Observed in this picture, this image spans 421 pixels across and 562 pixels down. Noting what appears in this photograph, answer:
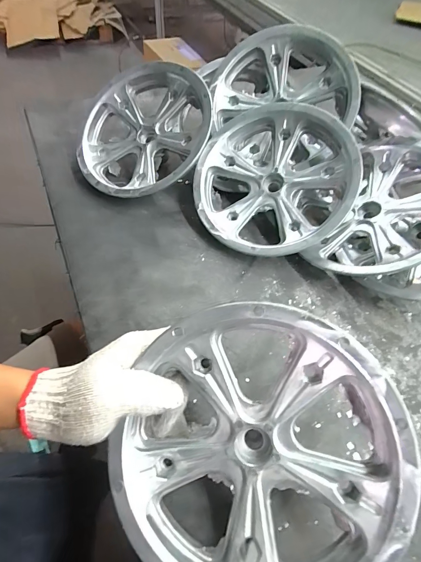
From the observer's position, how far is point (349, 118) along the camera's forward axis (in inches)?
17.48

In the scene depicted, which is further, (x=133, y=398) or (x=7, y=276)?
(x=7, y=276)

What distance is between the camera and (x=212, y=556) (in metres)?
0.244

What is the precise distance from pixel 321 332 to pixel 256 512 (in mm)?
146

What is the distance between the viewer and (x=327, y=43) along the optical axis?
1.472 ft

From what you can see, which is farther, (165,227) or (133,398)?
(165,227)

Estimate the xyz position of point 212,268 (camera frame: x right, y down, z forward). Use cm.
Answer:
(0.3, -1.6, 41.4)

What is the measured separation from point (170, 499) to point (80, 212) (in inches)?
14.44

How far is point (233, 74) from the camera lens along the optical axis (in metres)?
0.494

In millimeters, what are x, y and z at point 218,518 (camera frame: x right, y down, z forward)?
(7, 196, 263)

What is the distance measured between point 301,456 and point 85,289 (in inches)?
11.20

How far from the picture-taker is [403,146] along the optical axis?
42.2 centimetres

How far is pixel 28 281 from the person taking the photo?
1499 millimetres

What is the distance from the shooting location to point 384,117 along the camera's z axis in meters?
0.433

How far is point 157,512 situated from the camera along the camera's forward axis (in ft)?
0.815

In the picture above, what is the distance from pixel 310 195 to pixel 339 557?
1.334ft

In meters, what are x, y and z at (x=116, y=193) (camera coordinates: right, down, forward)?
(-0.135, -0.125, 0.453)

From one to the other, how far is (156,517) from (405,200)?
1.444ft

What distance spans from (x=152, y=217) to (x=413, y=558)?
0.456 meters

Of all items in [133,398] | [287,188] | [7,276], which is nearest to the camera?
[133,398]

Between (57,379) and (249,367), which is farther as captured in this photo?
(249,367)

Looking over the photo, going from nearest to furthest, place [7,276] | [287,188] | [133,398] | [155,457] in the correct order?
1. [133,398]
2. [155,457]
3. [287,188]
4. [7,276]

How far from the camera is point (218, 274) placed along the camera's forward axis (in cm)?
41.0
